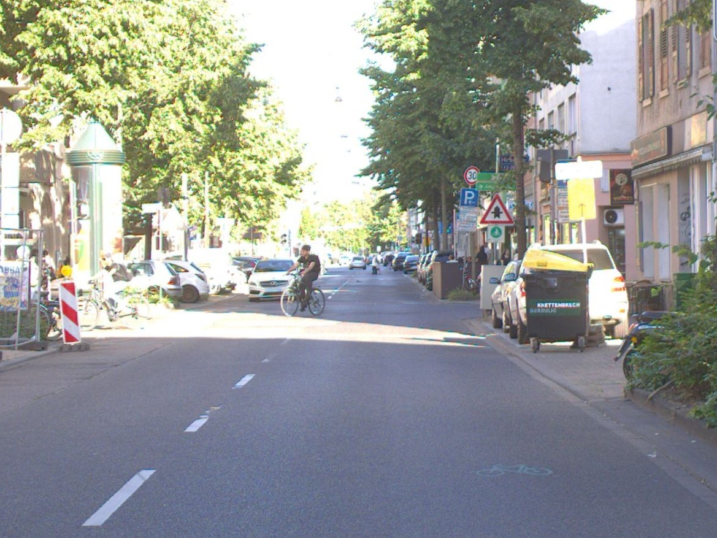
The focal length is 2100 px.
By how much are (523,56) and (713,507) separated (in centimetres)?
3244

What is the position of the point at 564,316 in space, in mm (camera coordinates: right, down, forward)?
(3133, 712, 31864)

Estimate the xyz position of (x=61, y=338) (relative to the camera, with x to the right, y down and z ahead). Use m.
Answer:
(-5.16, 1.21, 36.69)

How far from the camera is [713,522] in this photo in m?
12.2

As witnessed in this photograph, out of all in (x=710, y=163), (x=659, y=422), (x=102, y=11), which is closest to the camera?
(x=659, y=422)

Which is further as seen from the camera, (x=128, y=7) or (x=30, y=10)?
(x=128, y=7)

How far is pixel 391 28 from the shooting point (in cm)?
4533

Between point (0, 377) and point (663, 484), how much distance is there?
14558 mm

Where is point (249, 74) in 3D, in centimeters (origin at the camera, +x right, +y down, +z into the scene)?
(-318, -566, 6159)

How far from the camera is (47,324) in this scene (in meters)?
36.4

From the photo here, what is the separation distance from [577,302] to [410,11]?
16515mm

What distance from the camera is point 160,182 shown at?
71381 millimetres

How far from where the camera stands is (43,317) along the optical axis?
120 feet

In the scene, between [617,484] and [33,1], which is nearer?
[617,484]

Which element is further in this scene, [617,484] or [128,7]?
[128,7]

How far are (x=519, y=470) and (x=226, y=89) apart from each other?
153 ft

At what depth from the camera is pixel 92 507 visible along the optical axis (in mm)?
12821

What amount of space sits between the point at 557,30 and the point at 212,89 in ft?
63.1

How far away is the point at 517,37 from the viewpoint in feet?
149

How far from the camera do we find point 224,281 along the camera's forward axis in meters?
70.1

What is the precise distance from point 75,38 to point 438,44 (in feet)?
34.0

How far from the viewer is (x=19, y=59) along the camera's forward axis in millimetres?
38332

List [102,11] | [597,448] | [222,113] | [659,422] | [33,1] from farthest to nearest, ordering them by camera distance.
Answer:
[222,113] > [102,11] > [33,1] > [659,422] > [597,448]
